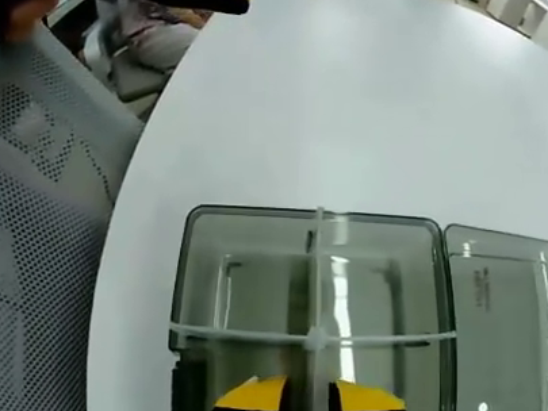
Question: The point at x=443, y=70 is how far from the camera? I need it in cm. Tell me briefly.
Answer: The point at x=443, y=70 sits about 26.4 cm away.

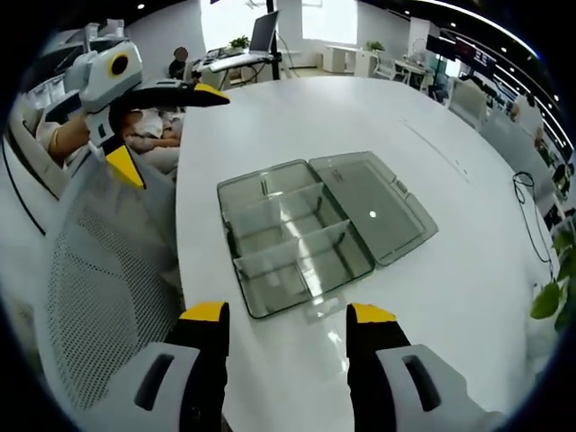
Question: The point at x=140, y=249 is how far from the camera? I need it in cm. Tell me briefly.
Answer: The point at x=140, y=249 sits about 19.1 cm away.

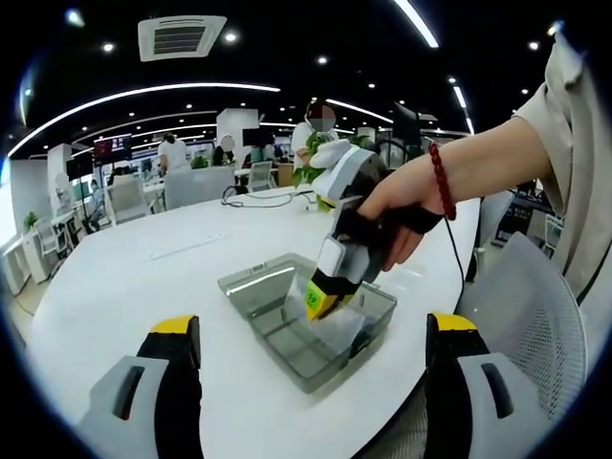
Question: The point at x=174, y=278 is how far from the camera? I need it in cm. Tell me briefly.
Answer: The point at x=174, y=278 sits about 34.6 cm away.

